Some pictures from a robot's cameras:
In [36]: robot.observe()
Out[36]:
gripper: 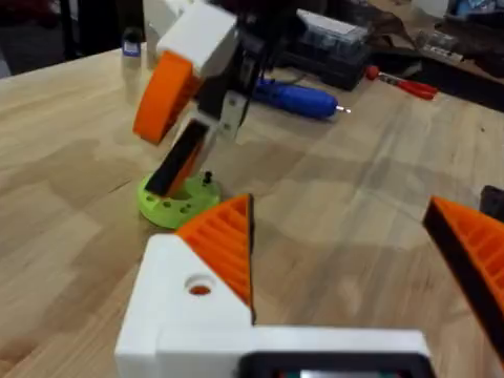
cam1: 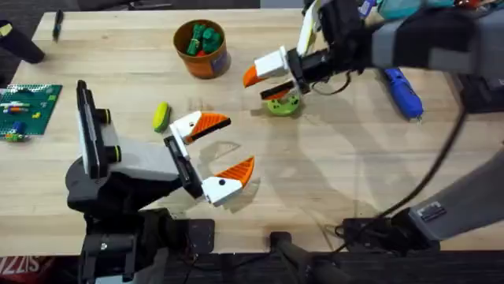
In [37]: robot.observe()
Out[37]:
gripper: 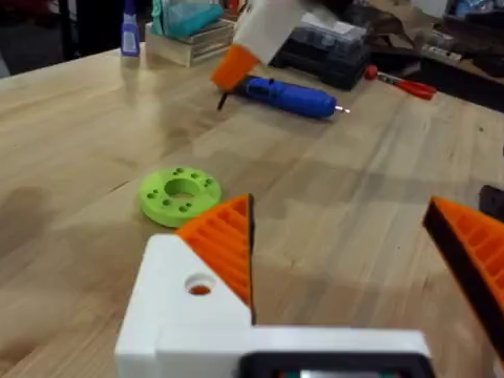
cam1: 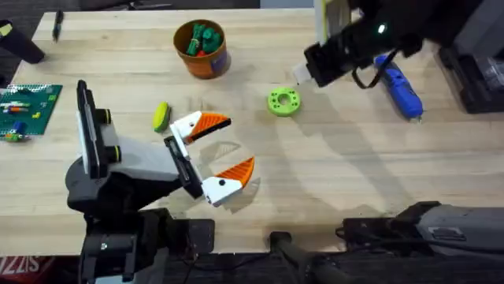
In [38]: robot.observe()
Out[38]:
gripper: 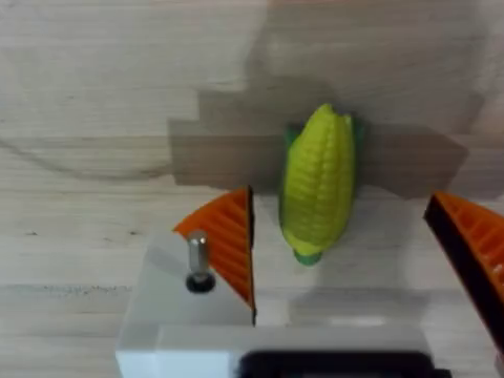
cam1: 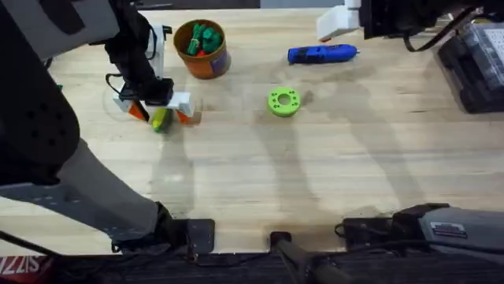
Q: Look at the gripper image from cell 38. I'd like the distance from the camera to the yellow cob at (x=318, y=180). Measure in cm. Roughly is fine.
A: approximately 17 centimetres
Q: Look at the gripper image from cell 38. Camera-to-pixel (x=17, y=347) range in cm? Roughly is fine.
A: approximately 37 centimetres
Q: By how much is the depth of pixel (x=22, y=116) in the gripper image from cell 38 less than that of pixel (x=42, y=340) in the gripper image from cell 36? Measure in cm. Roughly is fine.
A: 10 centimetres
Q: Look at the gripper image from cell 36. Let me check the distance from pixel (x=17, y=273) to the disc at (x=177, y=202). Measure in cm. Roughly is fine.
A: approximately 15 centimetres
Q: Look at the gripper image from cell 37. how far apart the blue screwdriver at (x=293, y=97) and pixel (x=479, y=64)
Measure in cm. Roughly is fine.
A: approximately 86 centimetres
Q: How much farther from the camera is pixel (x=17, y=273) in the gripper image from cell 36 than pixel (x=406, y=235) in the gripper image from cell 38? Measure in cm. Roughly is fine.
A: 9 centimetres
